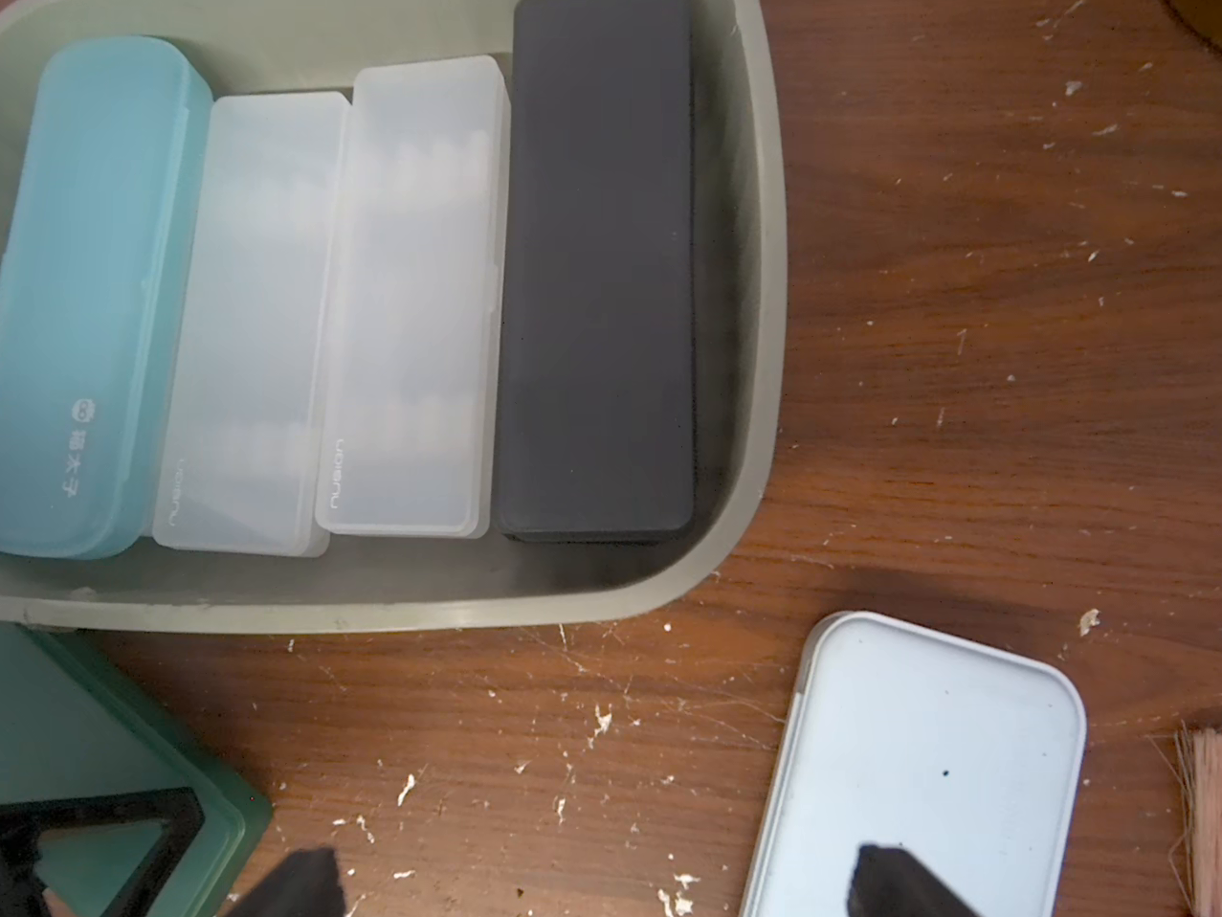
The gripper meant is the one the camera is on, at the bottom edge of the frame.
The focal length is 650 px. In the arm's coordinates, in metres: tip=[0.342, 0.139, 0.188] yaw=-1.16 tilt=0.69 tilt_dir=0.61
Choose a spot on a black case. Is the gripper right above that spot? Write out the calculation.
Black case: pixel (593, 413)
Spot straight below the gripper: (631, 750)
Offset right in the image ≈ -0.009 m
Offset up in the image ≈ 0.114 m
Image right, in the arm's axes = (cos(yaw), sin(yaw)) = (cos(-1.16), sin(-1.16)) = (0.399, -0.917)
Image up, in the arm's axes = (-sin(yaw), cos(yaw)) = (0.917, 0.399)
Move = offset right * image right + offset up * image up = -0.009 * (0.399, -0.917) + 0.114 * (0.917, 0.399) = (0.101, 0.054) m
Goal = tip + move = (0.342, 0.139) + (0.101, 0.054) = (0.443, 0.193) m
Distance to move = sqrt(0.101^2 + 0.054^2) = 0.115 m
Lined up (within 0.02 m)? 0.115 >= 0.02, so no
